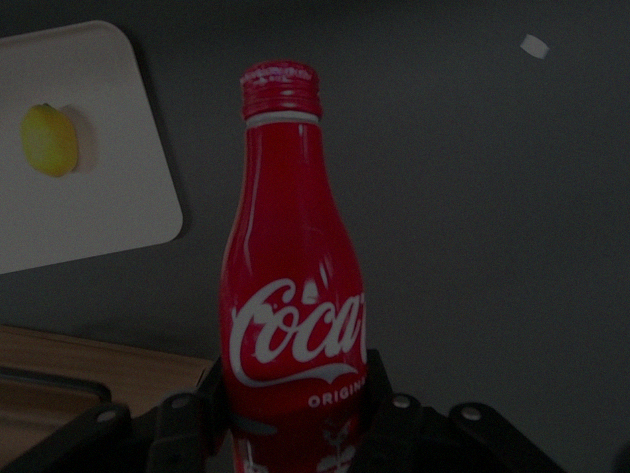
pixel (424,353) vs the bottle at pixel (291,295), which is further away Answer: Pixel (424,353).
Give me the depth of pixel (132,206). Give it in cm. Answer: 49.1 cm.
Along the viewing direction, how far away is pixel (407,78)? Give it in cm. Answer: 45.8 cm.
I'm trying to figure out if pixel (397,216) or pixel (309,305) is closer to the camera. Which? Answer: Pixel (309,305).
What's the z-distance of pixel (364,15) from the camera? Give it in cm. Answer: 43.8 cm.
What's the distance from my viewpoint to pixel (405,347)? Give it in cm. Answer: 56.3 cm.
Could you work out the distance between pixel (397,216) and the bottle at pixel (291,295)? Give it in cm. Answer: 41.5 cm.
